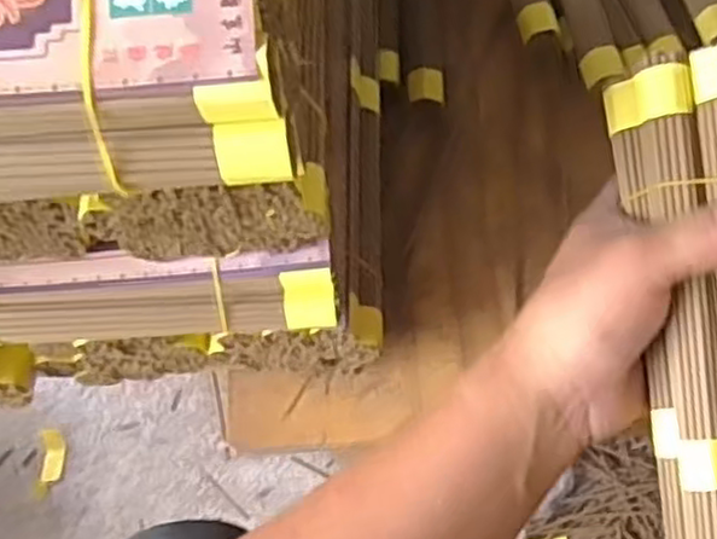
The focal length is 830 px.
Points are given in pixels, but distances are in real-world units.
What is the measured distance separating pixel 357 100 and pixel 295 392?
0.522 ft

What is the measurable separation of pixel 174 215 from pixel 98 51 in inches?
3.13

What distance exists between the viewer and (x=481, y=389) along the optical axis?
32.7 centimetres

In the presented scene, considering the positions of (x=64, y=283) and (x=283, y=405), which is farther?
(x=283, y=405)

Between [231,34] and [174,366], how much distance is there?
0.22m

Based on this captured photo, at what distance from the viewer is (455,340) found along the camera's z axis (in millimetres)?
453

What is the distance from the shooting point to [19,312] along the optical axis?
369 millimetres

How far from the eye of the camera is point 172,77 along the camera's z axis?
0.24 meters

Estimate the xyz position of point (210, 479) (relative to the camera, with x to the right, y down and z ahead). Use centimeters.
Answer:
(-15.2, 22.0, 87.3)

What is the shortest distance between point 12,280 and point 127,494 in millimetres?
584

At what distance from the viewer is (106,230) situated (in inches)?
12.44

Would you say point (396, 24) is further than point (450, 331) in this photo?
Yes

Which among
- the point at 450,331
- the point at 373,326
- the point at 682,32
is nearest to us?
the point at 373,326

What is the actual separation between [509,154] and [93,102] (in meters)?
0.31

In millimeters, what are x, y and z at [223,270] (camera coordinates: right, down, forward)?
(-53, 1, 344)

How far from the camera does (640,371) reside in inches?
13.62

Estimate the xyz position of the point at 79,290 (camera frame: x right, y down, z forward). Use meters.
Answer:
(-0.112, 0.010, 0.356)

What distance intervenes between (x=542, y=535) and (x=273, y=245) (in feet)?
1.89

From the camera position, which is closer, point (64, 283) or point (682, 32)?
point (64, 283)

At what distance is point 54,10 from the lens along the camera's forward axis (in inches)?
9.61

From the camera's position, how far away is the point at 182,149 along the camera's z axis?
25.0 centimetres

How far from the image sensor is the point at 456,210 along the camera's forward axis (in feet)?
1.61

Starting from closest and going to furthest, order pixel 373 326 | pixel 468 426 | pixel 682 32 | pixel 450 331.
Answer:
pixel 468 426 → pixel 373 326 → pixel 450 331 → pixel 682 32
